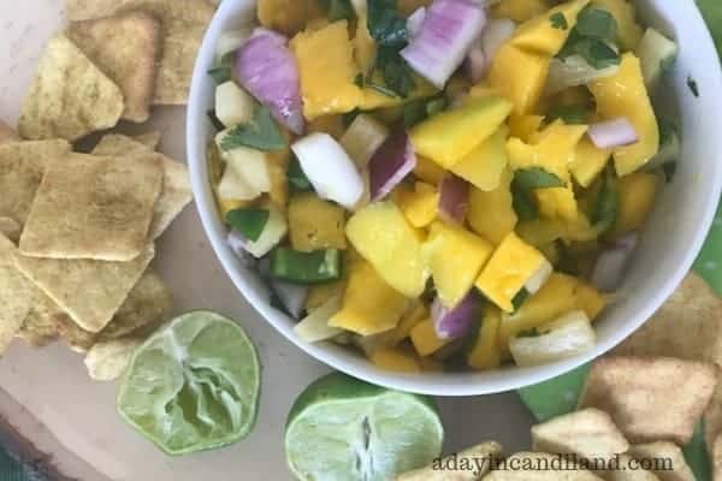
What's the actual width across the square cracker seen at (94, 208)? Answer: About 3.9 cm
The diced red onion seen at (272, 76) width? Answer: About 1.7 cm
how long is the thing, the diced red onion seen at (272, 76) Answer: About 3.4 cm
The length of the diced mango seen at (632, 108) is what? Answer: About 3.4 cm
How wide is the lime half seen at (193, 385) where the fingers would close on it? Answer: About 4.8 cm
